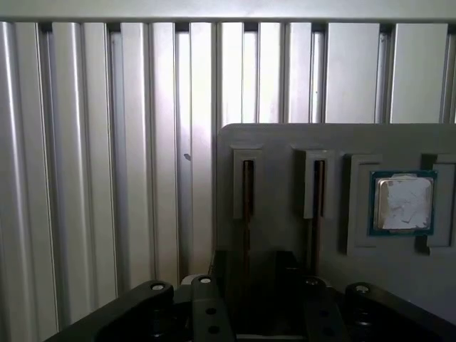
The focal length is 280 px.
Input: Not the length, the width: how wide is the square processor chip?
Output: 3.5 cm
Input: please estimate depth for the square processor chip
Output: 15.3 cm
